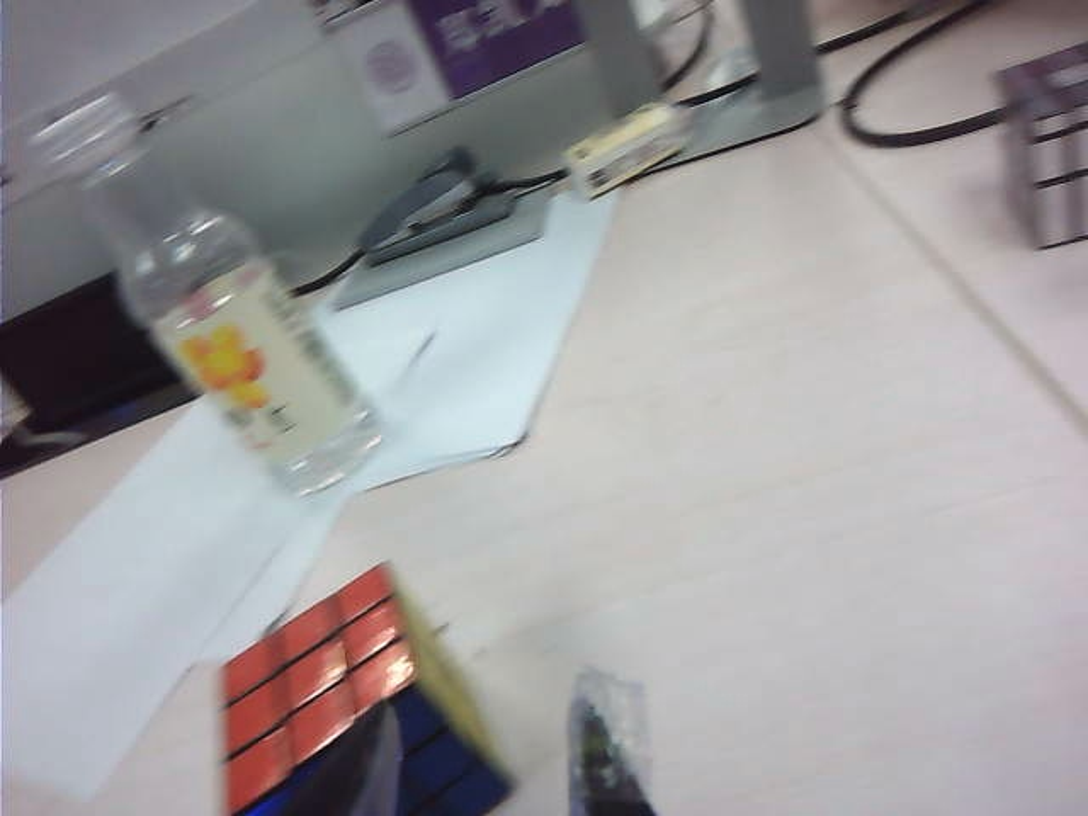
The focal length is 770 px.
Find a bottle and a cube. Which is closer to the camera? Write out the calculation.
Bottle: at (201, 288), depth ≈ 34.7 cm
Cube: at (1044, 92), depth ≈ 29.5 cm
Depths: 29.5 < 34.7
Closer to the camera: cube
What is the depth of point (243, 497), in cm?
43.7
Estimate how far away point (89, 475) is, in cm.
56.0
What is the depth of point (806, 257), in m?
0.384
